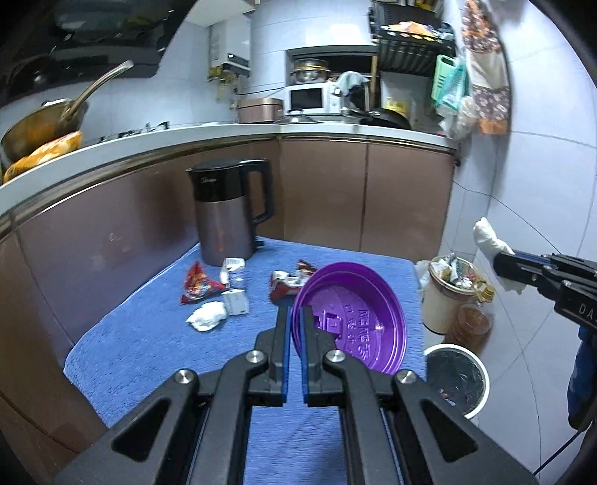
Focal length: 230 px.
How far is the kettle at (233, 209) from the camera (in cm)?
55.3
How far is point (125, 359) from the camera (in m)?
0.277
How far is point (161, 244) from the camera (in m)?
0.519
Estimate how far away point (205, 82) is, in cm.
112.5
